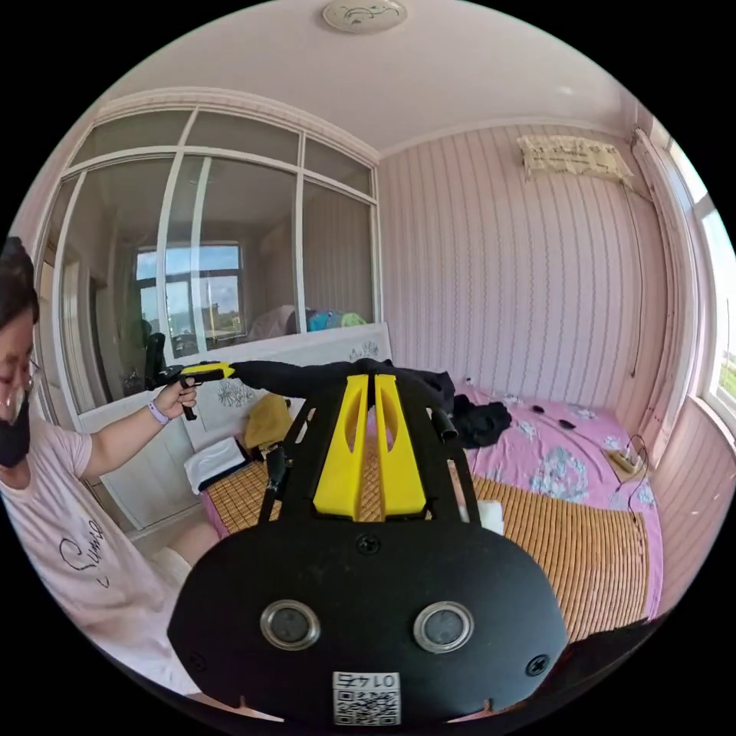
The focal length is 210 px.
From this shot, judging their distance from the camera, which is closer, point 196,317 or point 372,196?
point 196,317

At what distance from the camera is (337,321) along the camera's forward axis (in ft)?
6.505

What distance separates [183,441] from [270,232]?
1612 mm

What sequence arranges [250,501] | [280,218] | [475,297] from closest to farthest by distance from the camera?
[250,501]
[280,218]
[475,297]

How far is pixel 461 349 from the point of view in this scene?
2.008 m

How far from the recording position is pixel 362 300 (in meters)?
2.202

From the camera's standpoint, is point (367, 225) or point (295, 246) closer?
point (295, 246)

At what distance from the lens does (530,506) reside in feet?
2.272

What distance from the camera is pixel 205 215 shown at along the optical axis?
918 mm

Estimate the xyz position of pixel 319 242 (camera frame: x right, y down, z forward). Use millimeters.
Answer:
(-437, -1180, 1655)

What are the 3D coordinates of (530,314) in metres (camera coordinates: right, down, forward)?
(1.407, -0.542, 1.521)

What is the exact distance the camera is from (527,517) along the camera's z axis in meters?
0.647

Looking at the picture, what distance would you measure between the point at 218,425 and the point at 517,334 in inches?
97.58

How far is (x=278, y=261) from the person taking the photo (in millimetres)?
1428

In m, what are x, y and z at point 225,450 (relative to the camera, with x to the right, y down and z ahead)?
(-0.858, 0.438, 1.084)

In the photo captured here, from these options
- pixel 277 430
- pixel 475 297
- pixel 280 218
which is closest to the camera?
pixel 277 430

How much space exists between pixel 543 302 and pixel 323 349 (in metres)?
1.951

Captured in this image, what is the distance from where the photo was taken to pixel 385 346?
2.349 meters

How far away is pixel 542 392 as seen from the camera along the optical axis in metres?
1.607

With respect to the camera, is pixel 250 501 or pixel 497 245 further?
pixel 497 245

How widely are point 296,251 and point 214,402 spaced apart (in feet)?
4.066

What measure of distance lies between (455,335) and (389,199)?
166.7 centimetres

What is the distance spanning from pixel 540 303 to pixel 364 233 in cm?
184.1
